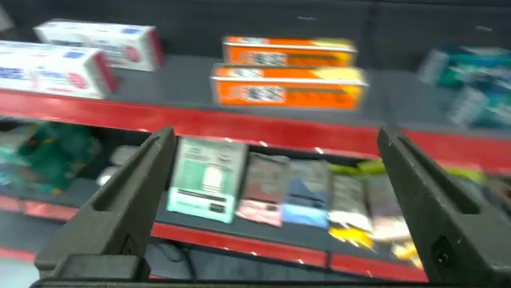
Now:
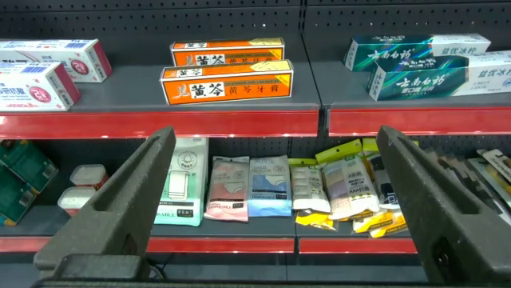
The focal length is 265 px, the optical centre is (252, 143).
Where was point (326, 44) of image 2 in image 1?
[396, 49]
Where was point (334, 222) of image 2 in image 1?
[372, 241]
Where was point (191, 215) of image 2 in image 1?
[223, 211]
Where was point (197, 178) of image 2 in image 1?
[233, 174]
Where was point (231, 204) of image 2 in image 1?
[264, 206]
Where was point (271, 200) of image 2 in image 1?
[306, 207]
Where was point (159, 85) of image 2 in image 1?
[209, 82]
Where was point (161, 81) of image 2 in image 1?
[212, 78]
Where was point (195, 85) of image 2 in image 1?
[249, 87]
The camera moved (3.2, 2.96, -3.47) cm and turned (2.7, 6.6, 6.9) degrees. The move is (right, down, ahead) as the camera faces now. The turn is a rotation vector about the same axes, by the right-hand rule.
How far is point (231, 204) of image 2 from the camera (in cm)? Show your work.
Match in image 1: (264, 206)
Lens distortion: small
With the camera's turn undone = (264, 206) rotated by (-2.7, -6.6, -6.9) degrees = (242, 219)
Shift in y = 219 - 204 = 15 px
Pixels from centre = 219 - 143 = 76 px
Depth = (focal length × move down - pixels from centre × move ahead) / shift = (265 × 2.96 - 76 × (-3.47)) / 15 = (784.4 - (-263.72)) / 15 = 1048.12 / 15 = 69.9 cm
